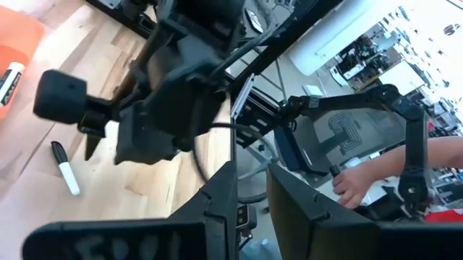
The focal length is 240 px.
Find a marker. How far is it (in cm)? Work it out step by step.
Position in the image: (60, 155)
Endpoints: (54, 140), (77, 195)
Size in the image = √((77 − 54)² + (195 − 140)²) = 60 px
Real size ≈ 9.0 cm
Distance = focal length × real size / size in the image = 240 × 9.0 / 60 = 36.0 cm
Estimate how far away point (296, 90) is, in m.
3.646
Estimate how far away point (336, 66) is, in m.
4.912
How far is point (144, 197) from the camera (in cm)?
40.0
